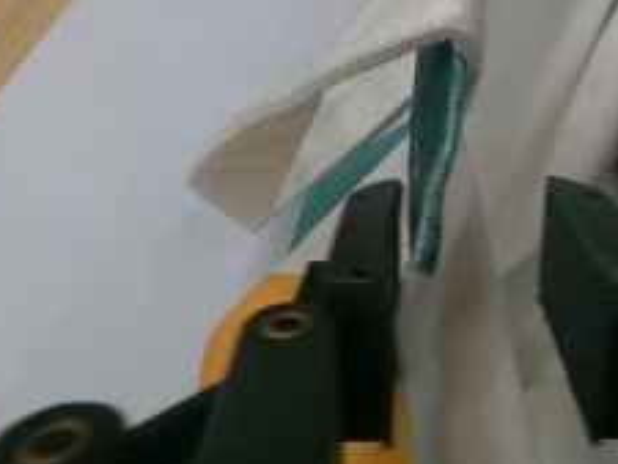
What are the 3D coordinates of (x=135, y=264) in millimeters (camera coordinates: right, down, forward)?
(-65, 12, 245)

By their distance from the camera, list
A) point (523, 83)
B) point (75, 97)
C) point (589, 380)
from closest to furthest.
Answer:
point (589, 380) < point (523, 83) < point (75, 97)

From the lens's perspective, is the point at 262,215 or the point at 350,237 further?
the point at 262,215

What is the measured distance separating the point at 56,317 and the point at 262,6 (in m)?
0.151

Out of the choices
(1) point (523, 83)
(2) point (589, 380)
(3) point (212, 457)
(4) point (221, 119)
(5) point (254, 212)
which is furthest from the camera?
(4) point (221, 119)

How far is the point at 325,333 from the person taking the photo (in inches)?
2.74

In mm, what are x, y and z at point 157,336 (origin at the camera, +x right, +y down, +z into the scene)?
(-53, 37, 231)

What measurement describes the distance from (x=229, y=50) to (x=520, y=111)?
147 mm

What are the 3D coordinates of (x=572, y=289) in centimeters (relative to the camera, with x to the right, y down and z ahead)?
(3.9, 0.9, 8.3)

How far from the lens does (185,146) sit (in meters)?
0.254

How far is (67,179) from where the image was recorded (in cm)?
27.3

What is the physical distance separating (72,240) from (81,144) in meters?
0.044

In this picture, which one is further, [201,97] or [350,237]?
[201,97]

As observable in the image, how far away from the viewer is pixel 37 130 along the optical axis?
290 millimetres

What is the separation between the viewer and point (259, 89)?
0.813 feet

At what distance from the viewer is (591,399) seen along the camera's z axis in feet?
0.252

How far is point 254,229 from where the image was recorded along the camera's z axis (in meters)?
0.204

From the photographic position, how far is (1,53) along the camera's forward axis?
1.150 ft

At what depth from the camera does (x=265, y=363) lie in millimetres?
66

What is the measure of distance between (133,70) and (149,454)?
0.788ft

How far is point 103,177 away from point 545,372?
0.194m

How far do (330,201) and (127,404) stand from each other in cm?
10.2
